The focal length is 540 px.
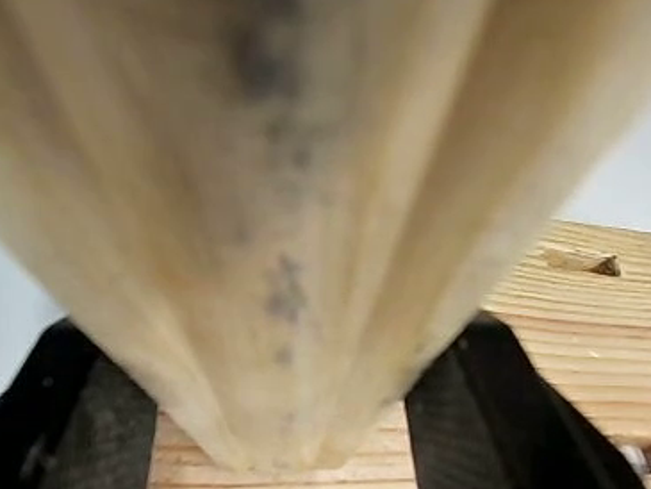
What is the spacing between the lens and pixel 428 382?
0.243 ft

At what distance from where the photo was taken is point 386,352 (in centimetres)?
6.9

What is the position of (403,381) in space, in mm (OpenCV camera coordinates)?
(11, 20, 78)

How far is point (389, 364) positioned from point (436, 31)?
0.044 m

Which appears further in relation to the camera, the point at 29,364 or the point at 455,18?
the point at 29,364

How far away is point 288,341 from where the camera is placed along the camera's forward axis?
6.2 cm

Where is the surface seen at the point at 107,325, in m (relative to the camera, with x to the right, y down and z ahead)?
(-0.025, 0.009, 0.062)

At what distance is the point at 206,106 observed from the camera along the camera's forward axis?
0.044 meters

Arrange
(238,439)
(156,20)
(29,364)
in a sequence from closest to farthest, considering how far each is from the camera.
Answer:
(156,20)
(29,364)
(238,439)

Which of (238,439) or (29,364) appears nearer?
(29,364)

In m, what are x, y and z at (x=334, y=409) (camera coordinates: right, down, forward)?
(0.001, 0.024, 0.079)

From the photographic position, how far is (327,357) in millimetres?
66

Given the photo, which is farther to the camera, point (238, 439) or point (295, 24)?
point (238, 439)

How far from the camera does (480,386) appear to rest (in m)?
0.064

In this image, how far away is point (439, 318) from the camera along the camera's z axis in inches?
2.57

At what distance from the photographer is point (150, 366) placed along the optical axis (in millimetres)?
69

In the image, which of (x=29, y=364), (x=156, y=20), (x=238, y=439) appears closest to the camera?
(x=156, y=20)

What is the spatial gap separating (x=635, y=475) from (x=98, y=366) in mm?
63

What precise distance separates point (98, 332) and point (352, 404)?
3.7 centimetres

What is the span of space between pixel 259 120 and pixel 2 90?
2.0cm

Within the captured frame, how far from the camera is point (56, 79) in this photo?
0.139ft

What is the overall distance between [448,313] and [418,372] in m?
0.014

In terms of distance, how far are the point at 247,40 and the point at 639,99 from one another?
0.115 feet
